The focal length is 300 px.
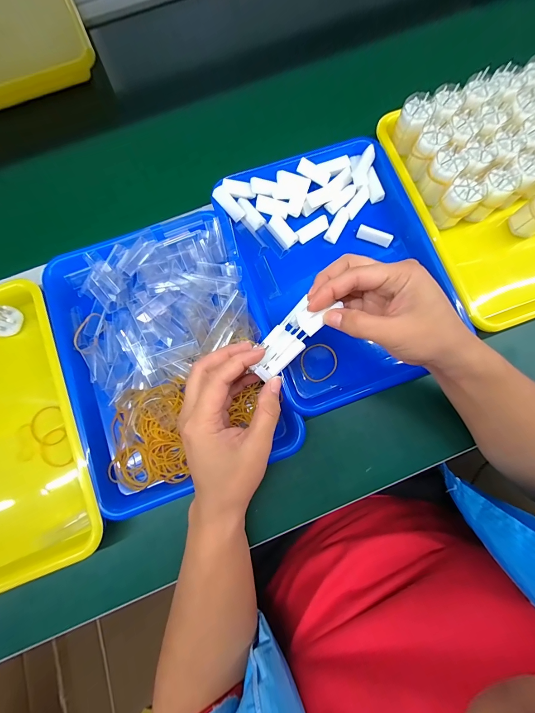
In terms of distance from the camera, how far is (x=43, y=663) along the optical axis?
0.69 m

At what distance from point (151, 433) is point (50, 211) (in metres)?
0.69

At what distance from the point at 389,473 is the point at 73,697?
73.0cm

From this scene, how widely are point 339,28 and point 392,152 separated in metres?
1.11

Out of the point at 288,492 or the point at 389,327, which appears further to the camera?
the point at 288,492

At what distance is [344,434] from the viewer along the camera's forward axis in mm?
400

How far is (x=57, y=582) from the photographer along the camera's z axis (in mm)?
357

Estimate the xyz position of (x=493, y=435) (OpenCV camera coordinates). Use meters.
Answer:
(0.233, 0.081, 0.312)

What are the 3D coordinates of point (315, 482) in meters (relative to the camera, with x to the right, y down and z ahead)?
(0.061, 0.161, 0.386)

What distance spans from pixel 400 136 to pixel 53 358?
1.741 ft

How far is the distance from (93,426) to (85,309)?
157 millimetres

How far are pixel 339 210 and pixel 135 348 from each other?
0.32m

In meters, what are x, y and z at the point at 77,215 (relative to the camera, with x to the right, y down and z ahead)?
(-0.486, -0.360, 0.773)

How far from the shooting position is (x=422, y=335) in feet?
0.87

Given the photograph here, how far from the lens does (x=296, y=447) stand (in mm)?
350

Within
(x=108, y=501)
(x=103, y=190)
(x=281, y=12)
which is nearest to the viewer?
(x=108, y=501)

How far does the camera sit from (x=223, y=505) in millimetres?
271

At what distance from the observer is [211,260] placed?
1.260 ft

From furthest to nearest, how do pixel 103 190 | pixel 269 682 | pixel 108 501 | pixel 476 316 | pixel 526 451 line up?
1. pixel 103 190
2. pixel 476 316
3. pixel 108 501
4. pixel 526 451
5. pixel 269 682

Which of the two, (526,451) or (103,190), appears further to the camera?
(103,190)

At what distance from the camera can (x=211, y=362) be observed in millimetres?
287

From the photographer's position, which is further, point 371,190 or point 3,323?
point 371,190

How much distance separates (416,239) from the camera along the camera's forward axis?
0.40 meters
